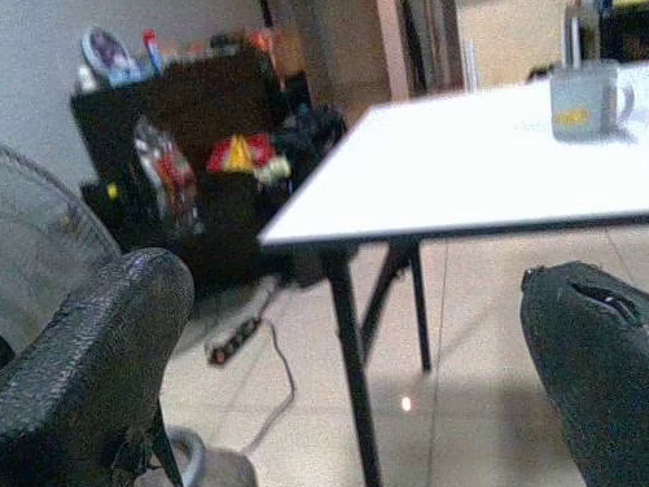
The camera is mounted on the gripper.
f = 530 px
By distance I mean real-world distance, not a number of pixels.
the spot at pixel [4, 254] to the spot at pixel [428, 479] straight line - 33 in
the spot at pixel [428, 479] distance from viewpoint - 39 in
the spot at pixel [4, 254] range from camera - 18 in
the spot at pixel [421, 223] distance from viewpoint - 21 in
